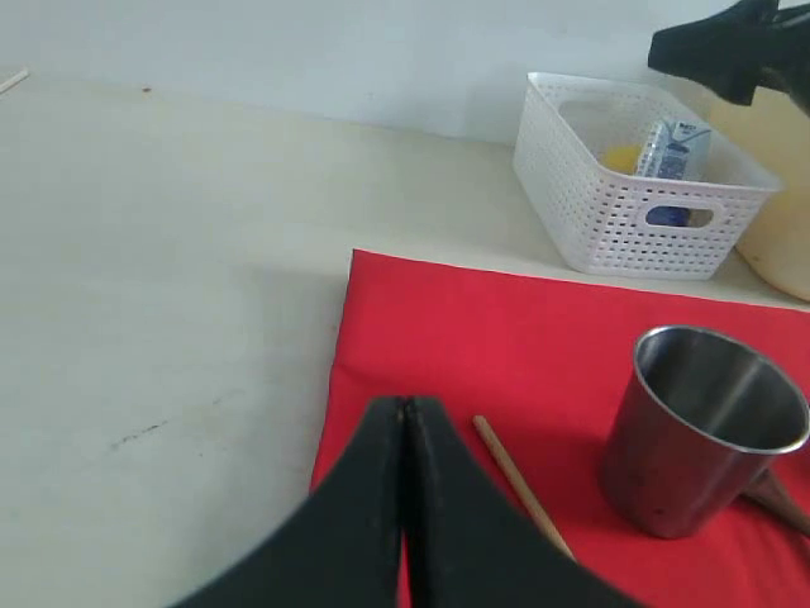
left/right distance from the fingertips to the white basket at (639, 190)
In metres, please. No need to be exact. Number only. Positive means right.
+0.16
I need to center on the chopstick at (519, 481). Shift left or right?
right
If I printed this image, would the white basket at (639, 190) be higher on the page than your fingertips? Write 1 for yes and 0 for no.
1
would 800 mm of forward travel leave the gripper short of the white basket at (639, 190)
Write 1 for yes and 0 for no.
0
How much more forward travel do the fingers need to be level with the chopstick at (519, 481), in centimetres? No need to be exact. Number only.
16
